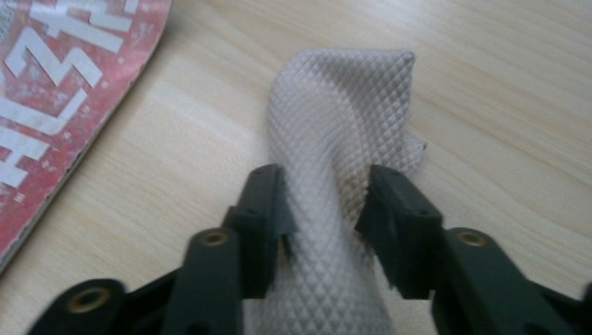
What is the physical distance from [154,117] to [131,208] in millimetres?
42

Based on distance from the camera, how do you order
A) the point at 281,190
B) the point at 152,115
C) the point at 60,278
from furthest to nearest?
the point at 152,115 → the point at 60,278 → the point at 281,190

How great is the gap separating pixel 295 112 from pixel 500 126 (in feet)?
0.345

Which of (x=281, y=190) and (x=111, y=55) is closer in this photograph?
(x=281, y=190)

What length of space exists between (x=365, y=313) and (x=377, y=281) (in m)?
0.023

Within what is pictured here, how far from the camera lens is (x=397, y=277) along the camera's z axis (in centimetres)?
7.2

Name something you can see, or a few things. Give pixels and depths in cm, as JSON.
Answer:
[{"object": "cloth", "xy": [335, 119], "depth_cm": 11.3}, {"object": "magazine", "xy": [63, 90], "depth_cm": 13.7}]

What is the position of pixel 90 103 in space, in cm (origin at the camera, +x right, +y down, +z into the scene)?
(-9.4, -2.9, 13.7)

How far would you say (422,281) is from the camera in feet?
0.232

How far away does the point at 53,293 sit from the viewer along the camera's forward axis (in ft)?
0.366

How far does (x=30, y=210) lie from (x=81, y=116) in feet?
0.143

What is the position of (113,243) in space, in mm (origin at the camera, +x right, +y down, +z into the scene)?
(-71, 30, 118)

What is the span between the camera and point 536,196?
5.29 inches

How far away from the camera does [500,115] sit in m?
0.147

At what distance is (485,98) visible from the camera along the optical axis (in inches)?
5.92

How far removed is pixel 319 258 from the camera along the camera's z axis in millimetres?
80

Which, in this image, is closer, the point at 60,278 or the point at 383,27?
the point at 60,278

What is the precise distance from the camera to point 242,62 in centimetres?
15.0
